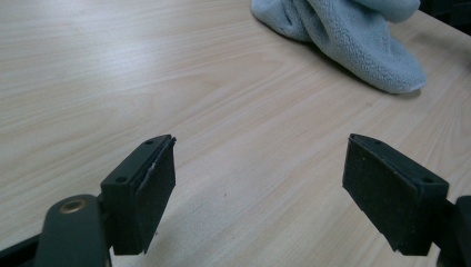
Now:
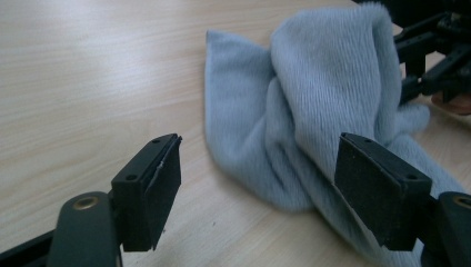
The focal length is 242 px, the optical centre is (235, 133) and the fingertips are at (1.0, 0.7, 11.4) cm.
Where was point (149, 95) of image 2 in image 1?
[152, 69]
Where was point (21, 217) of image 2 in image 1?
[28, 189]
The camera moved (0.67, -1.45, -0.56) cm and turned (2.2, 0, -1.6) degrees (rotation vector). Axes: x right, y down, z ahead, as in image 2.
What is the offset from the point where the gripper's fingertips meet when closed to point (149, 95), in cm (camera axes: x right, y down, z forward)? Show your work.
In image 1: (152, 69)
Lens distortion: small
Corrected for the turn = (152, 69) rotated by (-2.2, 0, 1.6) degrees = (154, 77)
Disparity in y = 77 - 95 = -18 px
Pixels from centre = 77 - 133 = -56 px
Depth = (focal length · move down - pixels from centre · move ahead) / disparity = (242 · (-1.45) - (-56) · (-0.56)) / (-18) = (-350.9 - 31.36) / (-18) = -382.26 / (-18) = 21.2 cm
Right of the camera = (x - centre x) · depth / focal length = (149 - 235) · 21.2 / 242 = -7.5 cm
Down from the camera = (y - centre y) · depth / focal length = (95 - 133) · 21.2 / 242 = -3.3 cm
From the fingertips = (right, down, depth) - fingertips = (-7.5, -3.3, 21.2) - (1.0, 0.7, 11.4) = (-8.5, -4.0, 9.8) cm
If I closed now, would that point be between the fingertips? no
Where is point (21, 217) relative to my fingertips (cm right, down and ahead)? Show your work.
In image 1: (28, 189)
Lens distortion: small
Corrected for the turn = (28, 189) rotated by (-2.2, 0, 1.6) degrees = (24, 193)
Disparity in y = 193 - 217 = -24 px
Pixels from centre = 193 - 133 = 60 px
Depth = (focal length · move down - pixels from centre · move ahead) / disparity = (242 · (-1.45) - 60 · (-0.56)) / (-24) = (-350.9 - (-33.6)) / (-24) = -317.3 / (-24) = 13.2 cm
Right of the camera = (x - centre x) · depth / focal length = (21 - 235) · 13.2 / 242 = -11.7 cm
Down from the camera = (y - centre y) · depth / focal length = (217 - 133) · 13.2 / 242 = 4.6 cm
From the fingertips = (right, down, depth) - fingertips = (-11.7, 4.6, 13.2) - (1.0, 0.7, 11.4) = (-12.7, 3.9, 1.8) cm
If I closed now, would that point be between the fingertips? no
